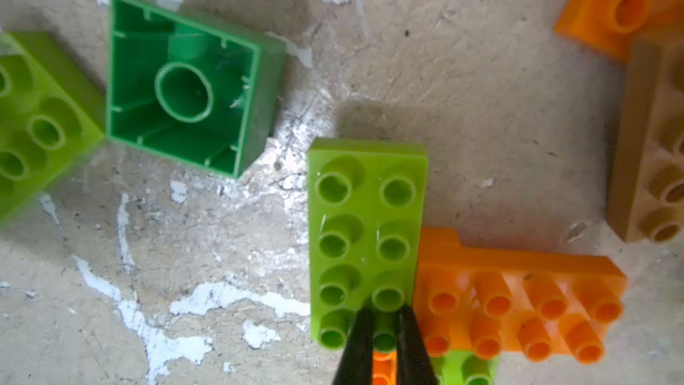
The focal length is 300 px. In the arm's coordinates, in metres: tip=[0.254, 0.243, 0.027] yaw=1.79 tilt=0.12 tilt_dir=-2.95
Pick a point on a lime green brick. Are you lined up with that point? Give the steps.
Lime green brick: at (365, 178)
Going straight down, the gripper lands at: (381, 277)
Gap right in the image ≈ -0.005 m
Gap up in the image ≈ 0.048 m
Image right, in the arm's axes = (cos(yaw), sin(yaw)) = (cos(1.79), sin(1.79)) = (-0.217, 0.976)
Image up, in the arm's axes = (-sin(yaw), cos(yaw)) = (-0.976, -0.217)
Move = gap right × image right + gap up × image up = -0.005 × (-0.217, 0.976) + 0.048 × (-0.976, -0.217) = (-0.046, -0.015) m
New position = tip + move = (0.254, 0.243) + (-0.046, -0.015) = (0.208, 0.228) m
Distance to move = √((-0.046)² + (-0.015)²) = 0.048 m
Lined up (within 0.02 m)? 0.048 ≥ 0.02, so no
